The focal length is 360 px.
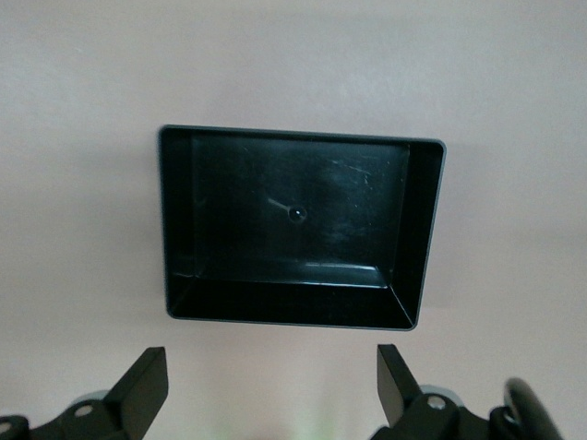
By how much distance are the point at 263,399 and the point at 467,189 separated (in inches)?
18.71

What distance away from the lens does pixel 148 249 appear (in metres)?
0.545

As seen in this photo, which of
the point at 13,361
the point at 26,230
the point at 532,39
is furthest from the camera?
the point at 13,361

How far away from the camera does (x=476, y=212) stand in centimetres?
51.4

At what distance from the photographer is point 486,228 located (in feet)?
1.705

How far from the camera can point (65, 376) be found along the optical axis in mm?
609

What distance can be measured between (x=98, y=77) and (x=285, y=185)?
0.292m

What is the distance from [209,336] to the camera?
0.581 m

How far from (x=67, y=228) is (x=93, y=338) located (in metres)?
0.192

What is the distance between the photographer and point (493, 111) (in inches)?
18.76

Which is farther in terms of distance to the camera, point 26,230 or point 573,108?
point 26,230

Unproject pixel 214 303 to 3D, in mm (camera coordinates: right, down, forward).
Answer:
(-108, 114, 489)

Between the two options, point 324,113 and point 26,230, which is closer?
point 324,113

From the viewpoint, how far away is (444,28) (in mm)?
452

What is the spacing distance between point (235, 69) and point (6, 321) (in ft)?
1.800

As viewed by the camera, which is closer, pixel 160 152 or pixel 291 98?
pixel 160 152

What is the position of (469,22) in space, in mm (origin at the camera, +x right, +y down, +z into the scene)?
(224, -251, 449)

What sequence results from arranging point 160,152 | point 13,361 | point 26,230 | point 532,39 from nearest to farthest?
1. point 160,152
2. point 532,39
3. point 26,230
4. point 13,361

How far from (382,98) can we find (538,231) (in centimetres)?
30.5

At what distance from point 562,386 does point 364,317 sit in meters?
0.404

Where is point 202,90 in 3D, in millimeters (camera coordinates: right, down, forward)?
(-123, -174, 481)

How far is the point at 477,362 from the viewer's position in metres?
0.580

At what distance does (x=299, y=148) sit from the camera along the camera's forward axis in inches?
19.55
